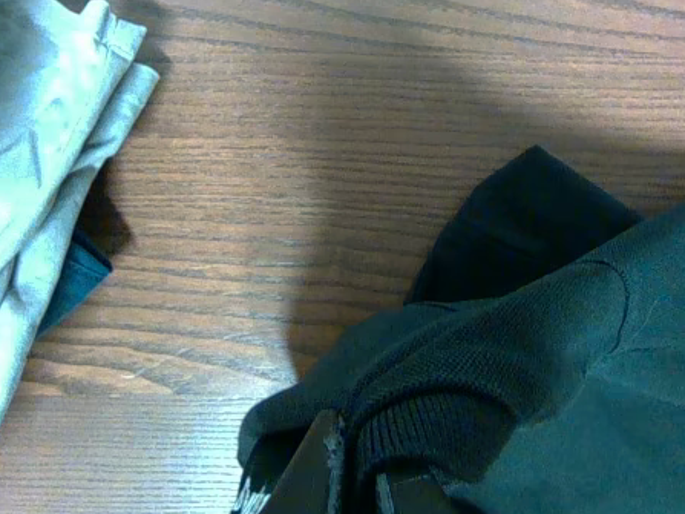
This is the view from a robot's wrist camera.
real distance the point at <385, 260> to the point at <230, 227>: 88 millimetres
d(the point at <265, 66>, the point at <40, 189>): 134 millimetres
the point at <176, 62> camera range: 285 millimetres
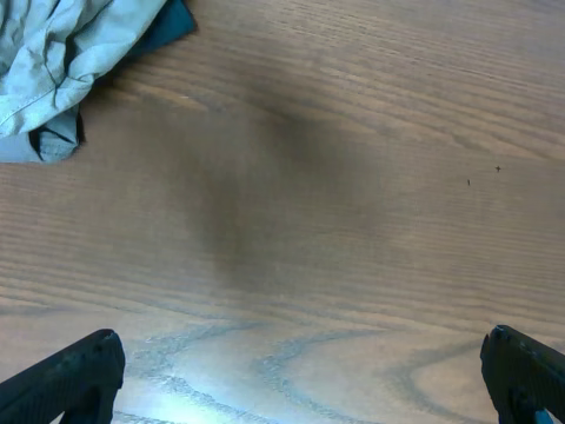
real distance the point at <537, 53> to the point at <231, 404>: 481 millimetres
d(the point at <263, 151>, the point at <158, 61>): 129 millimetres
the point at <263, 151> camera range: 350 millimetres
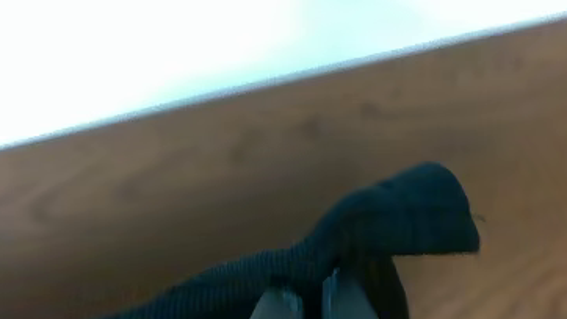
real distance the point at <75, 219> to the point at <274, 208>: 231 millimetres
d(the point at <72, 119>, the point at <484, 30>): 540 millimetres
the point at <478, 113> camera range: 592 millimetres
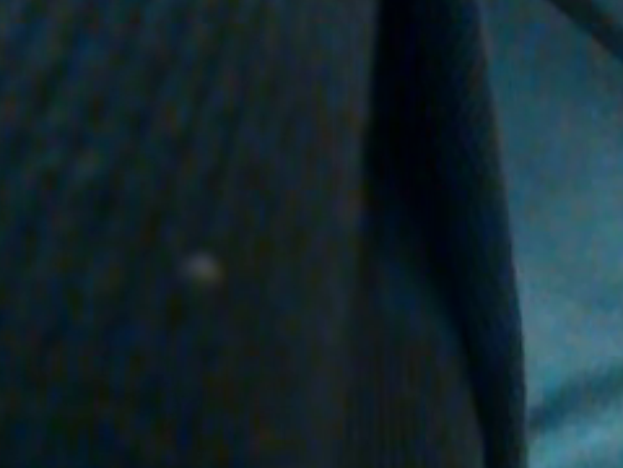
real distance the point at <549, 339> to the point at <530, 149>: 44 millimetres
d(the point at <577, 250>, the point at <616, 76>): 38 millimetres
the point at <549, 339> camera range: 190 millimetres
